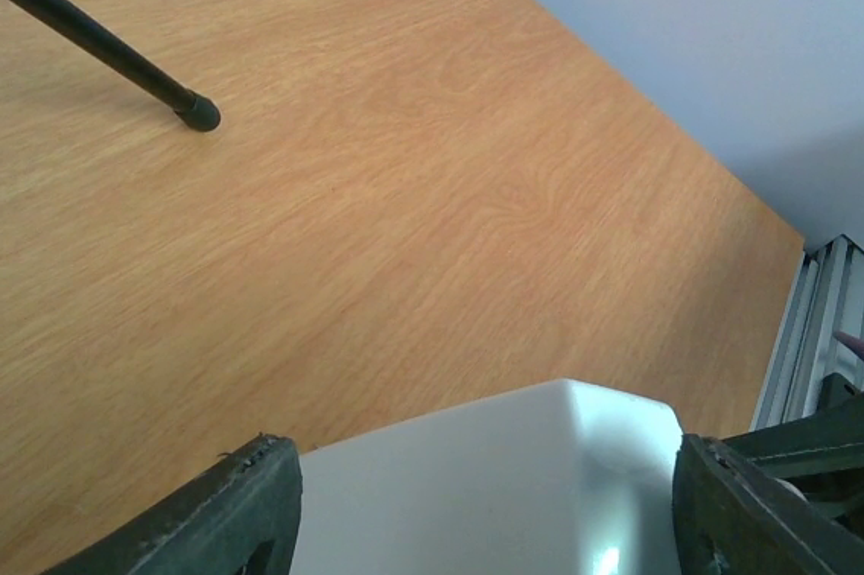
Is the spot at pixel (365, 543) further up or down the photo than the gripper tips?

down

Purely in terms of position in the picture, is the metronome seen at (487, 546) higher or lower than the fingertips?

lower

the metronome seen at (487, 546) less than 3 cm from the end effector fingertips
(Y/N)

Y

